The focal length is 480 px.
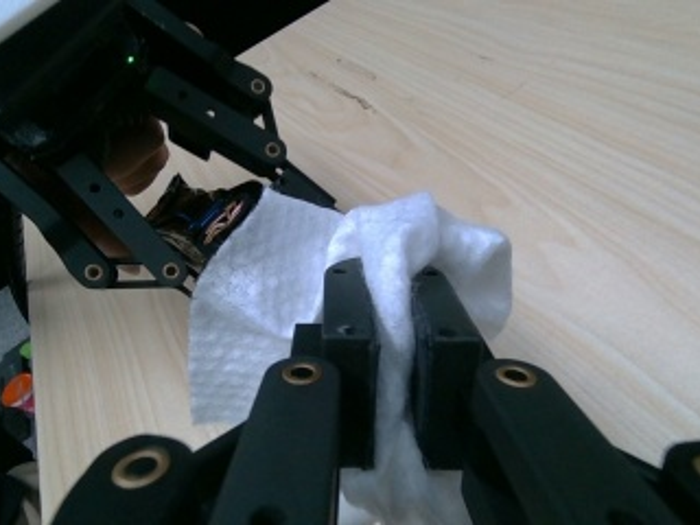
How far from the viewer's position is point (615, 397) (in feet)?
0.545

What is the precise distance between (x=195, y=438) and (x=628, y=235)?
0.204 metres

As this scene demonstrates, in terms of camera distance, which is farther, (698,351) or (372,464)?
(698,351)

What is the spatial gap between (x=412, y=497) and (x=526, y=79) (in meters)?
0.280

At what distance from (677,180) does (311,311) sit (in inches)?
7.53

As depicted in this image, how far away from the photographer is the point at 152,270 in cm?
14.5

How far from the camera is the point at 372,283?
92 mm

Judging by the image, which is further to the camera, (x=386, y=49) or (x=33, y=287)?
(x=386, y=49)

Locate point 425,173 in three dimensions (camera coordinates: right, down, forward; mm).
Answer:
(42, -50, 268)

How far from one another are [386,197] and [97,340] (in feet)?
0.591

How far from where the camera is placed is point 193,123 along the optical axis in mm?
157

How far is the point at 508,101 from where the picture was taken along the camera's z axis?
0.938 feet

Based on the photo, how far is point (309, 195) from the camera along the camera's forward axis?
0.165 metres

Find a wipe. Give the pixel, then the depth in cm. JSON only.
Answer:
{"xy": [307, 272], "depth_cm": 11.4}

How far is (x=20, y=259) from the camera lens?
322 mm

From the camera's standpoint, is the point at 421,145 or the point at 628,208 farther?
the point at 421,145

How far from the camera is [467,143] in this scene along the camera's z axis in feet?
0.897

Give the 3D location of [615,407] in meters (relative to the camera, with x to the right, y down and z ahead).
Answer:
(0.090, 0.049, 0.164)
